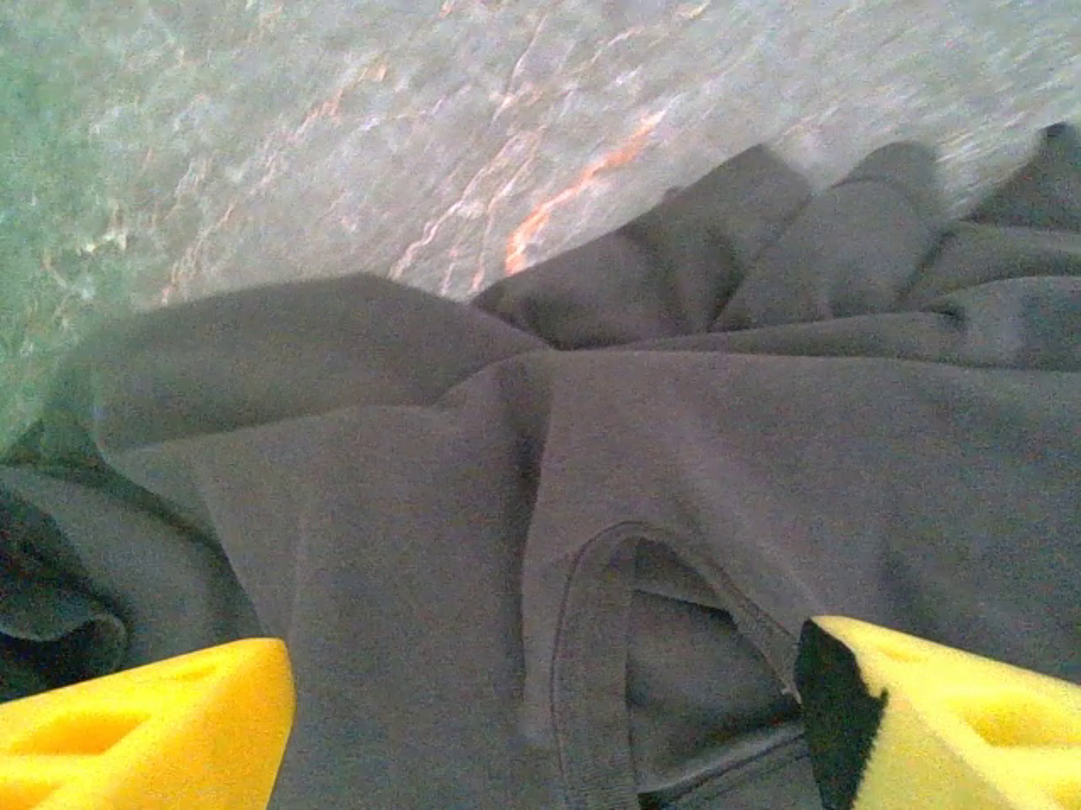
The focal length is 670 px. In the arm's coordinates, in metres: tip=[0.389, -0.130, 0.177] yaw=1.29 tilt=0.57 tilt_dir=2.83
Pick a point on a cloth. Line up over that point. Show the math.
Cloth: pixel (537, 522)
Going straight down, the gripper lands at: (539, 561)
Gap right in the image ~ 0.000 m
Gap up in the image ~ 0.011 m
Image right, in the arm's axes = (cos(yaw), sin(yaw)) = (cos(1.29), sin(1.29)) = (0.277, 0.961)
Image up, in the arm's axes = (-sin(yaw), cos(yaw)) = (-0.961, 0.277)
Move = gap right * image right + gap up * image up = 0.000 * (0.277, 0.961) + 0.011 * (-0.961, 0.277) = (-0.011, 0.003) m
New position = tip + move = (0.389, -0.130) + (-0.011, 0.003) = (0.378, -0.127) m
Length of the move = sqrt((-0.011)**2 + 0.003**2) = 0.011 m
Lined up before the move (within 0.02 m)? 0.011 < 0.02, so yes
